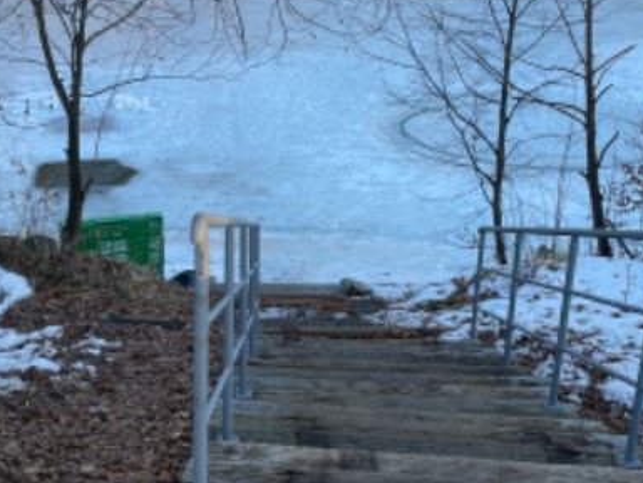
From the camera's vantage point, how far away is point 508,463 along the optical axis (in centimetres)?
335

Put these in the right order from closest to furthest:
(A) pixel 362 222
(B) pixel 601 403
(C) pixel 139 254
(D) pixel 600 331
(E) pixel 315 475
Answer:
(E) pixel 315 475 → (B) pixel 601 403 → (D) pixel 600 331 → (C) pixel 139 254 → (A) pixel 362 222

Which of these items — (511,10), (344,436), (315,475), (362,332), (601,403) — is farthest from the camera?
(511,10)

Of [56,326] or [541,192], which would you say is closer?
[56,326]

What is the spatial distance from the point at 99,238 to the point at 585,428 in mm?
6687

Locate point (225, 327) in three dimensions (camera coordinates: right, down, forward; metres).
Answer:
(-0.37, 0.33, 3.41)

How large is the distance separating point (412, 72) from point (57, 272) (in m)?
16.2

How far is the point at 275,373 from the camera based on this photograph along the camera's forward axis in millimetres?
5259

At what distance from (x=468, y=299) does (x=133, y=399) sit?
569 centimetres

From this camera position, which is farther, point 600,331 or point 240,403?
point 600,331

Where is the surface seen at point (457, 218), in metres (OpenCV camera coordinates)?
(2.31, -0.39, 15.81)

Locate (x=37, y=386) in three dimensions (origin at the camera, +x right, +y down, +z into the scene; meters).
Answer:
(-1.40, 0.72, 4.36)

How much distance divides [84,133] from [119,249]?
30.6 ft

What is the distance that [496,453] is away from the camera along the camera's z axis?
381 centimetres

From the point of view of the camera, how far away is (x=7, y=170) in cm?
1573

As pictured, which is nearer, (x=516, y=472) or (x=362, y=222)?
(x=516, y=472)

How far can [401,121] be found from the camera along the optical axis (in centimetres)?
1968

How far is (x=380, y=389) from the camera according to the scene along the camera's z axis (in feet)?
16.1

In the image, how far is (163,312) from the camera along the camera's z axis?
7279 mm

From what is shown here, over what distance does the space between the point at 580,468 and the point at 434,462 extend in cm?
51

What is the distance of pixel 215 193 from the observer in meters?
16.0

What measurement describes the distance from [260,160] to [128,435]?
1405 centimetres

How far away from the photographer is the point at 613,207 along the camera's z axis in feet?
47.4
